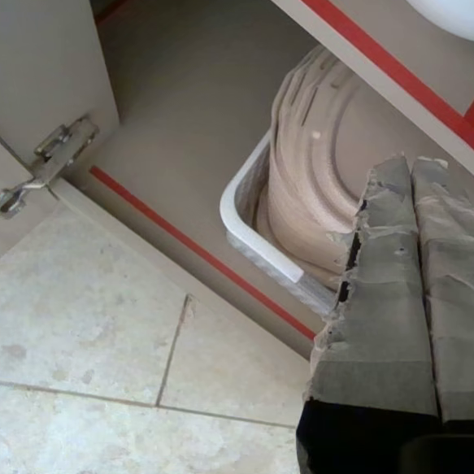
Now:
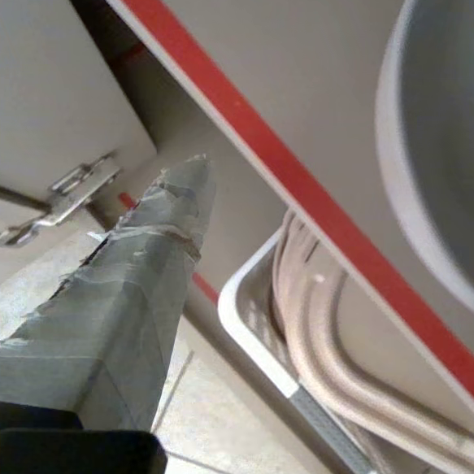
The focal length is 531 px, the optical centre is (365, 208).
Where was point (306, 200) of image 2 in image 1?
[316, 7]
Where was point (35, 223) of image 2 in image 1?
[24, 188]
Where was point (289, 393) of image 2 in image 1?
[296, 278]
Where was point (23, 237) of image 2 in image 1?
[13, 205]
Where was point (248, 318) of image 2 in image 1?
[248, 219]
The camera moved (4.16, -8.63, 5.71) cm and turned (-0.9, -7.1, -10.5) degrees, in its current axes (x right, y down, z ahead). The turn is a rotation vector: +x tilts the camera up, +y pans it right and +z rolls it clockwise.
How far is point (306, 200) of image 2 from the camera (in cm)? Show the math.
In image 1: (316, 7)
Lens distortion: small
Without the rotation = (316, 7) rotated by (0.9, 7.1, 10.5) degrees = (420, -2)
Shift in y = -2 - 200 = -202 px
Pixels from centre = -2 - 208 = -210 px
Depth = (focal length * move down - pixels from centre * move ahead) / shift = (531 * (-8.63) - (-210) * 5.71) / (-202) = (-4582.53 - (-1199.1)) / (-202) = -3383.43 / (-202) = 16.7 cm
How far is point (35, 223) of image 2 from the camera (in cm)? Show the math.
In image 1: (24, 188)
Lens distortion: small
Without the rotation = (24, 188) rotated by (0.9, 7.1, 10.5) degrees = (119, 129)
Shift in y = 129 - 223 = -94 px
Pixels from centre = 129 - 208 = -79 px
Depth = (focal length * move down - pixels from centre * move ahead) / shift = (531 * (-8.63) - (-79) * 5.71) / (-94) = (-4582.53 - (-451.09)) / (-94) = -4131.44 / (-94) = 44.0 cm
